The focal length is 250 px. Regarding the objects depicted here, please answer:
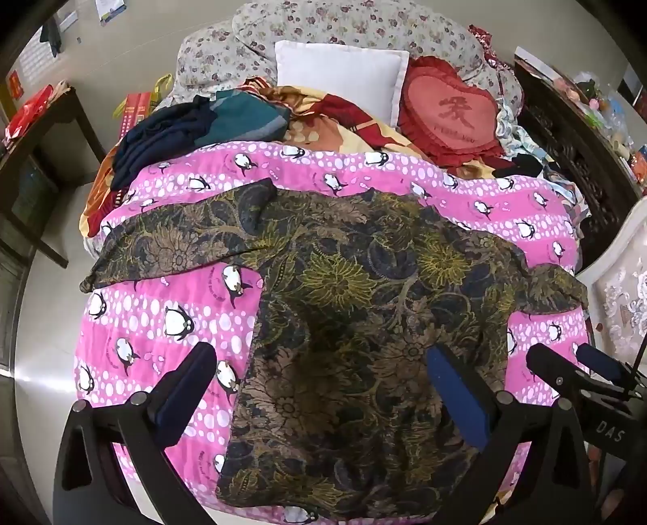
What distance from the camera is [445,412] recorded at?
287 mm

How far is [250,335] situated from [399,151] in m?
0.479

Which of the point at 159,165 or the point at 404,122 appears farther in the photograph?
the point at 404,122

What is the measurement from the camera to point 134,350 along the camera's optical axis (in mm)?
292

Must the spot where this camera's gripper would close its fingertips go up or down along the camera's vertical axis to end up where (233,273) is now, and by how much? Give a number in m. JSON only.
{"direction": "up", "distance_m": 0.031}

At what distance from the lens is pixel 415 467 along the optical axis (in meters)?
0.257

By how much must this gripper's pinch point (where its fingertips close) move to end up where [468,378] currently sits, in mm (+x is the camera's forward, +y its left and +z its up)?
(-54, -56, -6)

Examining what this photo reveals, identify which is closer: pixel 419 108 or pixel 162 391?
pixel 162 391

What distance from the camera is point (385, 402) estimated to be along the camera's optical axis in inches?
11.85

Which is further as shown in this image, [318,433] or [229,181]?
[229,181]

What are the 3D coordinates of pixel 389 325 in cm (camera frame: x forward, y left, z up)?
(34.7, -9.9, -7.9)

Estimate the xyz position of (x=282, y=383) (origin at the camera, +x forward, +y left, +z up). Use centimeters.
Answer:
(27.9, 4.8, -13.7)

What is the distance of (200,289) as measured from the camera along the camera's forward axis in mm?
333

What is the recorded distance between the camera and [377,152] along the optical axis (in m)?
0.479

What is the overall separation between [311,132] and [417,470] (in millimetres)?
778

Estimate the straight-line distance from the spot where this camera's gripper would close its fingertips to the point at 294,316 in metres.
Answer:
0.189

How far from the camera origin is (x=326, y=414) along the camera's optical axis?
0.291 m

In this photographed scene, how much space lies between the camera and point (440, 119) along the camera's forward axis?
602 mm

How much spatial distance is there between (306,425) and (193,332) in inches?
7.91

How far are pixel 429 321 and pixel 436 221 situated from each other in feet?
0.642

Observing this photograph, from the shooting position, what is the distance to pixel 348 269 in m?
0.345

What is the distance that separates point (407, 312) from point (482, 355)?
0.156m

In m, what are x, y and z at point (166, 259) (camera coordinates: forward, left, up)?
(0.328, 0.237, 0.018)

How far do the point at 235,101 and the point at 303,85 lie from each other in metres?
0.198

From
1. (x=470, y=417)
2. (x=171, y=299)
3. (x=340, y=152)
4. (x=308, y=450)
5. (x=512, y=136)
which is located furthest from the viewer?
(x=512, y=136)

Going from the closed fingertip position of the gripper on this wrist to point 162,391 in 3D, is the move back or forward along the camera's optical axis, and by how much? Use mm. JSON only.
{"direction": "back", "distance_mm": 61}

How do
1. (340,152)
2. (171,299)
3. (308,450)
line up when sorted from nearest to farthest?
(308,450)
(171,299)
(340,152)
